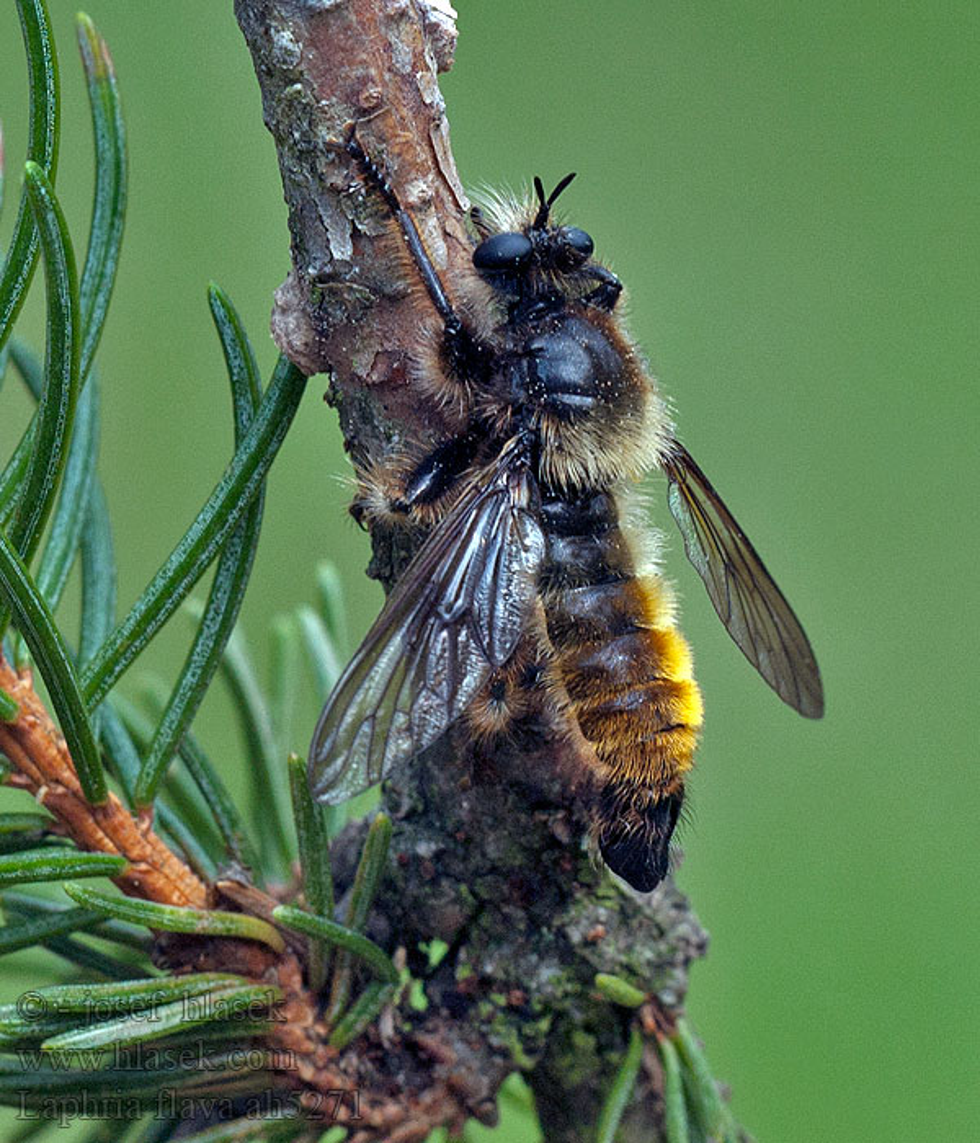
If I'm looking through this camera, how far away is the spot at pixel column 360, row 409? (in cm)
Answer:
5.1 cm
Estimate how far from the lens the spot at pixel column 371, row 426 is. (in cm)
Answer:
5.2 cm
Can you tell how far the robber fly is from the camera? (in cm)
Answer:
5.8 cm
